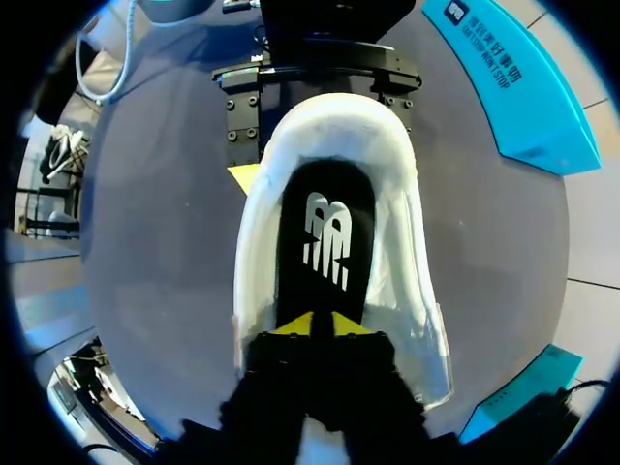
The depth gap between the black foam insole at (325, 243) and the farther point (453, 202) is 4.8 centimetres.
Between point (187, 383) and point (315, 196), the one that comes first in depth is point (315, 196).
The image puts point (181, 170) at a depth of 15.6 centimetres.
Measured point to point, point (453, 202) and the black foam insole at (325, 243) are 14.3 centimetres apart.
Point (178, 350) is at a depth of 15.8 centimetres.
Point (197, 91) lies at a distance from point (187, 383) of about 34.5 centimetres.
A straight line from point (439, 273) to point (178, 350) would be 28.7 centimetres long.
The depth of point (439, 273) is 17.2 centimetres.
